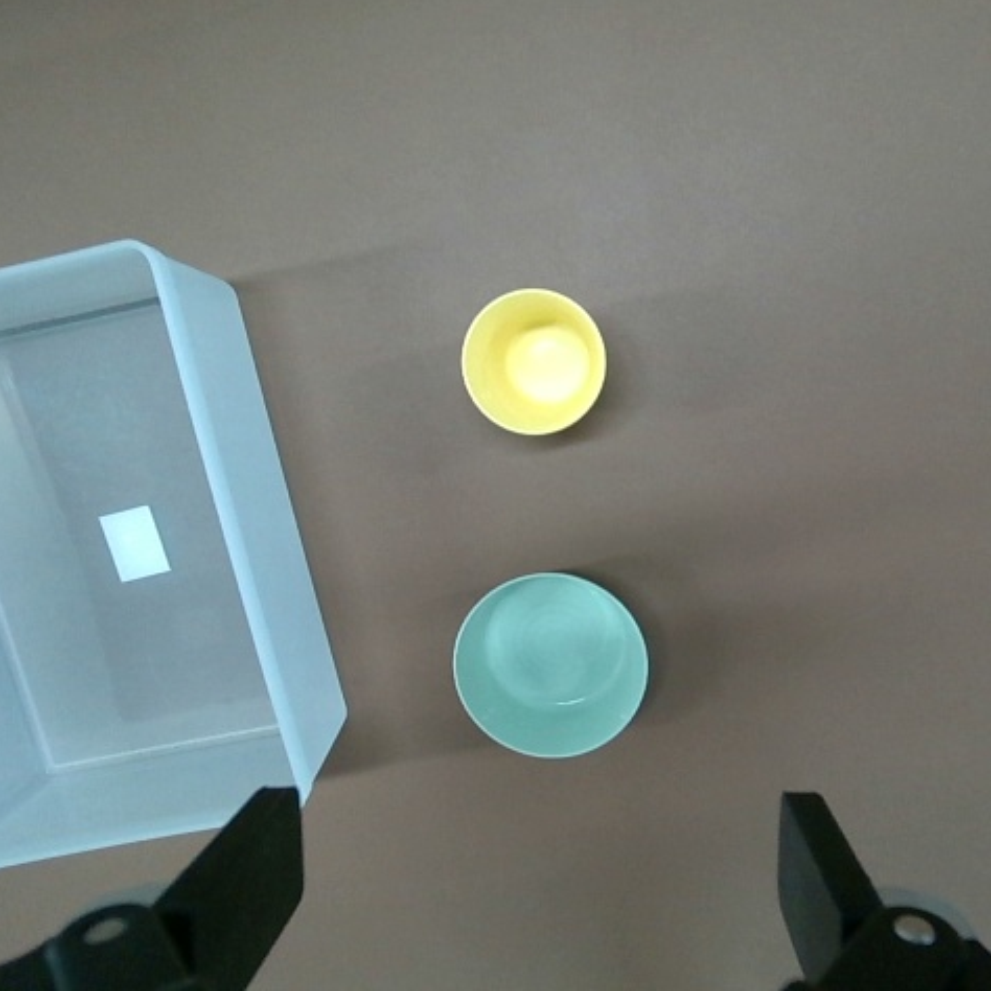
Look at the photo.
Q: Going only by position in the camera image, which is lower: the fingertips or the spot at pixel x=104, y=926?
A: the spot at pixel x=104, y=926
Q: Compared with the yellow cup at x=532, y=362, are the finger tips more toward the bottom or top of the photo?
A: bottom
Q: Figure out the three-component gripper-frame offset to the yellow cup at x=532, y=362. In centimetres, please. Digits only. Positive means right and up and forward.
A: -3.0, 11.6, 35.3
